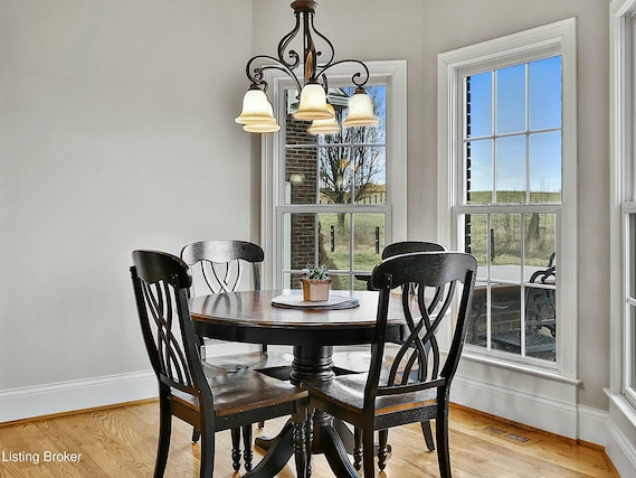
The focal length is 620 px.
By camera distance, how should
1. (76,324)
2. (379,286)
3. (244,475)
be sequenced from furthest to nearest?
1. (76,324)
2. (244,475)
3. (379,286)

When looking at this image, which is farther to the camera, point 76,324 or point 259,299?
point 76,324

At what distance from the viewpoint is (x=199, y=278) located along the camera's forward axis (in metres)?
4.26

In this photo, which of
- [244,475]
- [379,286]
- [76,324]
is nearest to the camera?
[379,286]

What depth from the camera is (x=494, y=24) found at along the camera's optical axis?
361 cm

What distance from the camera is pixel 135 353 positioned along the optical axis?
13.1 feet

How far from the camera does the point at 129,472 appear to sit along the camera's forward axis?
9.09 feet

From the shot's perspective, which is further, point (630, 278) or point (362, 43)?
point (362, 43)

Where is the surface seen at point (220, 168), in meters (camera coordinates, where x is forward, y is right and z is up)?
(4.33, -0.68, 0.50)

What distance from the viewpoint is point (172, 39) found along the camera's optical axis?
4113 millimetres

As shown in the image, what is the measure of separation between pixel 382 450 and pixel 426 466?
33cm

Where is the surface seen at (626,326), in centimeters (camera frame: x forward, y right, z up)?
(292, 146, -41)

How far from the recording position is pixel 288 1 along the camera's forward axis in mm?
4288

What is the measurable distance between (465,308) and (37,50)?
290cm

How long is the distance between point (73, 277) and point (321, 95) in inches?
81.7

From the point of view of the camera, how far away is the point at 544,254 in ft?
11.3

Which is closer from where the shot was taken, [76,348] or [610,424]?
[610,424]

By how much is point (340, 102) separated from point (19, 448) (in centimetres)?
283

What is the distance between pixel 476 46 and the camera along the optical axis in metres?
3.66

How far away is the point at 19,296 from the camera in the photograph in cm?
358

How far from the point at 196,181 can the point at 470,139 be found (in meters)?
1.84

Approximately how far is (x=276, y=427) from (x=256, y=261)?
94cm

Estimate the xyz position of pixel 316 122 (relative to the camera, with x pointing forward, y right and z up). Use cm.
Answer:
(295, -1, 56)
